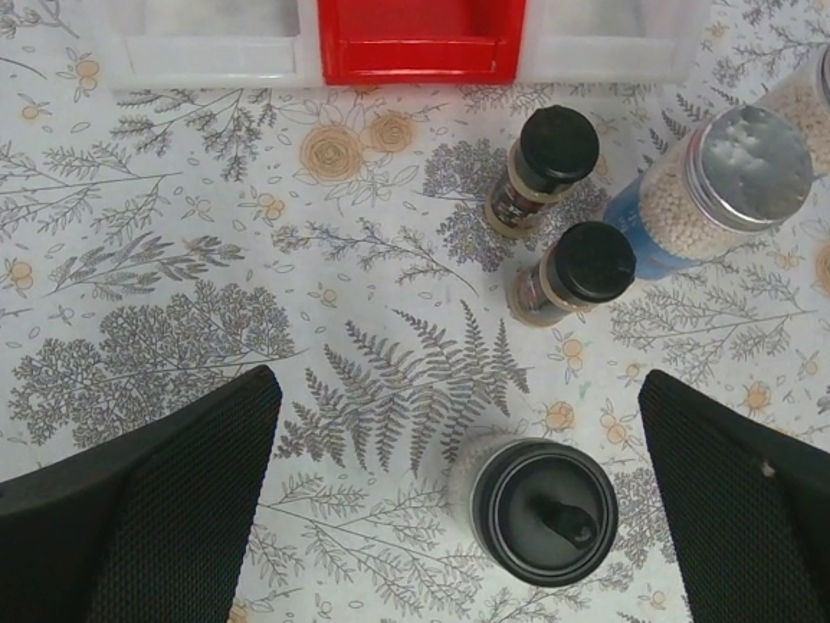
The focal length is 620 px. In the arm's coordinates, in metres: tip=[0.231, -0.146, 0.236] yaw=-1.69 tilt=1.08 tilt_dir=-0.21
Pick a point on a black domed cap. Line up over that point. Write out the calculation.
Black domed cap: pixel (591, 259)
Going straight down, the gripper lands at: (402, 408)
Offset right in the picture ≈ 0.083 m
Offset up in the picture ≈ 0.069 m
Picture right, in the arm's axes = (cos(yaw), sin(yaw)) = (cos(-1.69), sin(-1.69)) = (-0.119, -0.993)
Picture up, in the arm's axes = (-sin(yaw), cos(yaw)) = (0.993, -0.119)
Move = offset right × picture right + offset up × picture up = 0.083 × (-0.119, -0.993) + 0.069 × (0.993, -0.119) = (0.059, -0.091) m
New position = tip + move = (0.231, -0.146) + (0.059, -0.091) = (0.290, -0.237) m
Length of the move = √(0.059² + (-0.091)²) = 0.108 m
Lined up already (within 0.02 m)? 0.108 ≥ 0.02, so no
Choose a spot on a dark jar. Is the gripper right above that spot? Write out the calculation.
Dark jar: pixel (554, 153)
Going straight down, the gripper lands at: (402, 408)
Offset right in the picture ≈ 0.066 m
Offset up in the picture ≈ 0.123 m
Picture right, in the arm's axes = (cos(yaw), sin(yaw)) = (cos(-1.69), sin(-1.69)) = (-0.119, -0.993)
Picture up, in the arm's axes = (-sin(yaw), cos(yaw)) = (0.993, -0.119)
Move = offset right × picture right + offset up × picture up = 0.066 × (-0.119, -0.993) + 0.123 × (0.993, -0.119) = (0.114, -0.080) m
New position = tip + move = (0.231, -0.146) + (0.114, -0.080) = (0.345, -0.226) m
Length of the move = √(0.114² + (-0.080)²) = 0.139 m
Lined up (within 0.02 m)? 0.139 ≥ 0.02, so no
